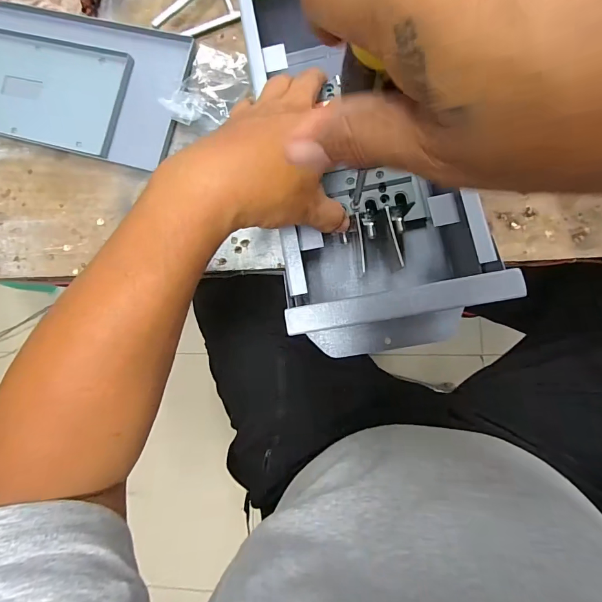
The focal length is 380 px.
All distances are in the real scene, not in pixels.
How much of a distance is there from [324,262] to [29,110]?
391mm

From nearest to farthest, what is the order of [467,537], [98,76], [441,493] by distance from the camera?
[467,537] → [441,493] → [98,76]

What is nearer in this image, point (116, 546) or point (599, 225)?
point (116, 546)

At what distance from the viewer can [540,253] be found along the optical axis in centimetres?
36.7

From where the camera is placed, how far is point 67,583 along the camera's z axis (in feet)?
0.696

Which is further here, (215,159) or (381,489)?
(381,489)

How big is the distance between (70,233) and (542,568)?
48.1 centimetres

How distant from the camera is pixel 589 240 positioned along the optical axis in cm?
36.4

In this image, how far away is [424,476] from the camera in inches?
12.98

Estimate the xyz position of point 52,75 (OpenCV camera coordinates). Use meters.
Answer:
(-0.296, -0.269, 0.402)

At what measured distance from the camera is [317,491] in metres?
0.350

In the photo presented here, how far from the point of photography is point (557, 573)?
244 millimetres

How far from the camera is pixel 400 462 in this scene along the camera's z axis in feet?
1.145

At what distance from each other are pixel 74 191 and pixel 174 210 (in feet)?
0.922

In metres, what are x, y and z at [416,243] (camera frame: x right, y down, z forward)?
(0.114, -0.061, 0.372)

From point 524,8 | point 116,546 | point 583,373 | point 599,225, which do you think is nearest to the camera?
point 524,8

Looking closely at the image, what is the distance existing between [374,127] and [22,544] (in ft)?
0.884

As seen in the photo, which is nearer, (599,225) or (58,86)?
(599,225)

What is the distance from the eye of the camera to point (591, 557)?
0.256m

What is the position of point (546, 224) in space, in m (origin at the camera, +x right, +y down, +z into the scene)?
(0.237, -0.077, 0.366)

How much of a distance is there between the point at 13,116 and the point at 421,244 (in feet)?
1.602

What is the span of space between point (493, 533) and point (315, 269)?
239 mm

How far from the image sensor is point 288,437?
47.2 centimetres
